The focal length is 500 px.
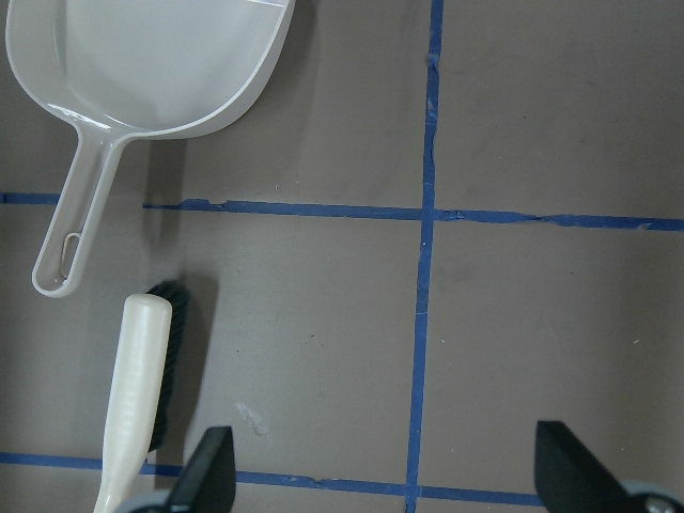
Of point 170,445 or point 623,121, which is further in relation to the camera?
point 170,445

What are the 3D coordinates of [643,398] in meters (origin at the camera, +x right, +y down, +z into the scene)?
(0.250, 0.118, 0.413)

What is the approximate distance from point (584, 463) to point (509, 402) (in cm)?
32.1

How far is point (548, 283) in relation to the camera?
1.365 feet

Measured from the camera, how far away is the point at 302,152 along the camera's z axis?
1.403 ft

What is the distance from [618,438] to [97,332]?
0.46 metres

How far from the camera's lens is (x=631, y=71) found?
1.333 feet

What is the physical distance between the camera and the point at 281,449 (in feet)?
1.43

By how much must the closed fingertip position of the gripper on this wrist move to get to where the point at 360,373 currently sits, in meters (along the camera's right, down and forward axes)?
(0.002, 0.043, 0.269)

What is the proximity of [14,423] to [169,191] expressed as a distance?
0.847ft

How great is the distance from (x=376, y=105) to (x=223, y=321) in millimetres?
229

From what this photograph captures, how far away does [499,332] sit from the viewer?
1.378ft

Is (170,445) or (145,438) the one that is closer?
(145,438)

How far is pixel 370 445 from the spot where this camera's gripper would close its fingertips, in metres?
0.29

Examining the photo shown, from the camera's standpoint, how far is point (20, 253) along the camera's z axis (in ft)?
1.47

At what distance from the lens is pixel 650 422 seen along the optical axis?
413 mm

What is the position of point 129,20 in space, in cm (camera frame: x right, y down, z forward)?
(-18.7, -20.6, 43.2)

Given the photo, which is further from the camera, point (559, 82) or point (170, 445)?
point (170, 445)

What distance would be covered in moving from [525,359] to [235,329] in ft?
0.82

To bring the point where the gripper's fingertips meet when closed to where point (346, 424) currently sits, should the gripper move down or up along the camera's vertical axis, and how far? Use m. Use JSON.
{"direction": "down", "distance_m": 0.088}

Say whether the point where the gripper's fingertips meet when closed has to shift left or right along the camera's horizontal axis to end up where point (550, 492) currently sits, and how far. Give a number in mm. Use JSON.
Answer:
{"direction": "right", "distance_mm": 45}

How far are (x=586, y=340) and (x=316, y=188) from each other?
260 mm

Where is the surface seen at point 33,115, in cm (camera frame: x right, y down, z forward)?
(-27.8, -12.6, 44.4)

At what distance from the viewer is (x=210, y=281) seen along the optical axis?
1.432 ft

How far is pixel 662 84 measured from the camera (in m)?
0.41
